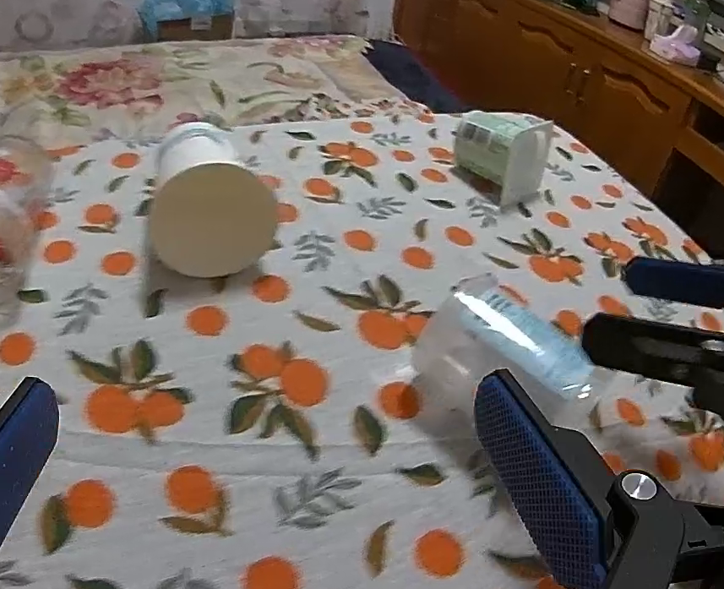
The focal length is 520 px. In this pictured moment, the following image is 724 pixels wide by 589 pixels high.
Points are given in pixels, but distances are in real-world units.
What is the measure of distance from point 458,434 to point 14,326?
8.97 inches

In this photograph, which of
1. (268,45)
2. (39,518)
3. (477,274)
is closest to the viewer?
(39,518)

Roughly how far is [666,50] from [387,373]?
1468 millimetres

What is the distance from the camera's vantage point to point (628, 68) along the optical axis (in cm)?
124.9

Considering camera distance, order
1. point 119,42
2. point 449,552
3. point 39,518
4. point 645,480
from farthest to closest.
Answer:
1. point 119,42
2. point 449,552
3. point 39,518
4. point 645,480

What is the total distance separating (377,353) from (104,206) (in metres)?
0.200

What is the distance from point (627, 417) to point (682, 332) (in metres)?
0.135

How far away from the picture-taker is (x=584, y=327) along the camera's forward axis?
0.166 meters

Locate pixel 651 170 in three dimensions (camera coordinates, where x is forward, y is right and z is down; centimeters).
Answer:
(126.7, 82.8, -31.2)

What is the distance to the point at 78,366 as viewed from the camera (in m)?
0.220

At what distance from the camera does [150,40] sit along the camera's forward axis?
5.405 feet

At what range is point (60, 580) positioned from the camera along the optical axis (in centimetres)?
15.0

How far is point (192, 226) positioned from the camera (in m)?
0.254

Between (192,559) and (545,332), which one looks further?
(545,332)

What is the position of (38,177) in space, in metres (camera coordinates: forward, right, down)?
(0.255, -0.187, -0.066)

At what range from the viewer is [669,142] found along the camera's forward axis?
1.197 metres

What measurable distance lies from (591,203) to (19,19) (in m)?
2.084

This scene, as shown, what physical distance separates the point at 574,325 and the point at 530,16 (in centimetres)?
158.9

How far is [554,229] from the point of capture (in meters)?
0.378

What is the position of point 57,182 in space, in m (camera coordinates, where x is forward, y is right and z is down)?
(0.314, -0.213, -0.076)

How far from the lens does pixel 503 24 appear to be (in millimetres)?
1627

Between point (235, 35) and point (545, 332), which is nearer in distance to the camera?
point (545, 332)

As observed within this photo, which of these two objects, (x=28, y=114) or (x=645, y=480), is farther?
(x=28, y=114)
